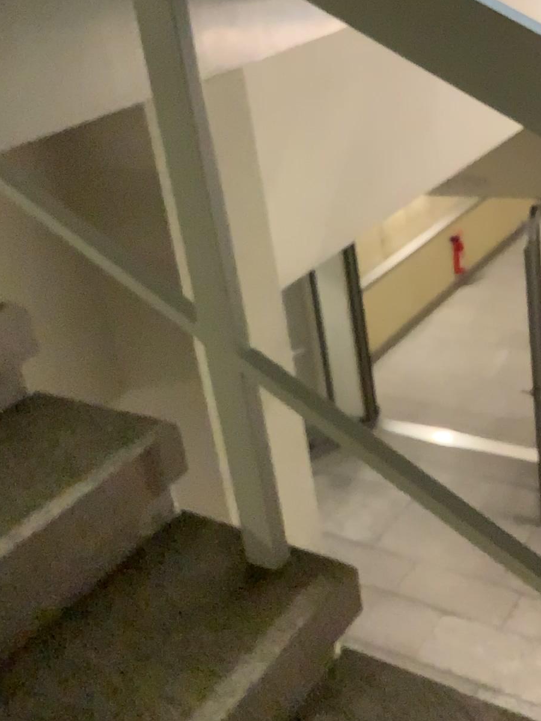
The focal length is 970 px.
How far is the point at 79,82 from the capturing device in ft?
6.53

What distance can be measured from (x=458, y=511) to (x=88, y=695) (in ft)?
1.63

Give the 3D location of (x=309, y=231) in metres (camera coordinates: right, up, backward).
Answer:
(0.13, 0.43, -3.21)

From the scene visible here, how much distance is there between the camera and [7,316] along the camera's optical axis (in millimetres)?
1582

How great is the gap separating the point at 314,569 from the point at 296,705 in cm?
18

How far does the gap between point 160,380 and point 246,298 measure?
1.09ft

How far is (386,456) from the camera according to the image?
1.18 metres

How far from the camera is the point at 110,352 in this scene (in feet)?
8.52

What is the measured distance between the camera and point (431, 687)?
4.47 ft

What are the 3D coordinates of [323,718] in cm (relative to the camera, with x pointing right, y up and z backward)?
(7, -47, -131)

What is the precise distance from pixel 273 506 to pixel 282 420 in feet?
0.45

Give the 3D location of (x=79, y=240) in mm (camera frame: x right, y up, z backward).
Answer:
(-272, 171, -1376)

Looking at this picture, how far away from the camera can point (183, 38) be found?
3.64 feet

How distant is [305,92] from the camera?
316 centimetres

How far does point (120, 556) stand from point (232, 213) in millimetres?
1331

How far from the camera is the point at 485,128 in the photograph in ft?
13.5

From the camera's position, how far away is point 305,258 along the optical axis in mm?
3209
